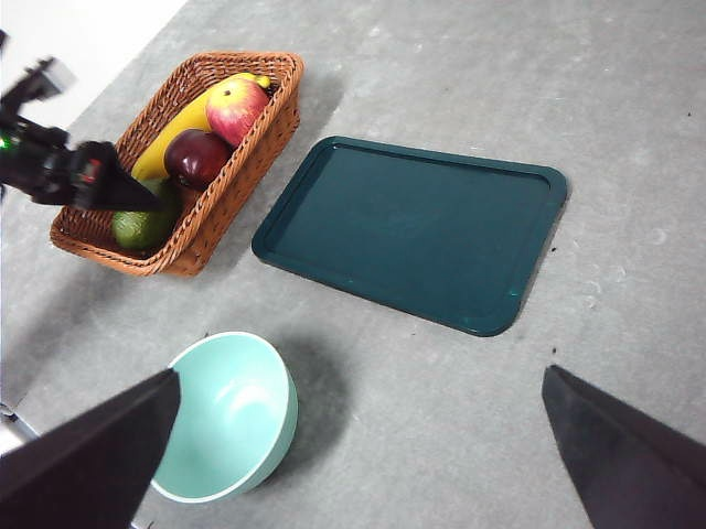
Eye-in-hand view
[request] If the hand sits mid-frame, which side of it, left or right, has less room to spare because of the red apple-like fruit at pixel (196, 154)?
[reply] Left.
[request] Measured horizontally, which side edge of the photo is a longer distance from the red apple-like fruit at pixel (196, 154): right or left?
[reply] Right.
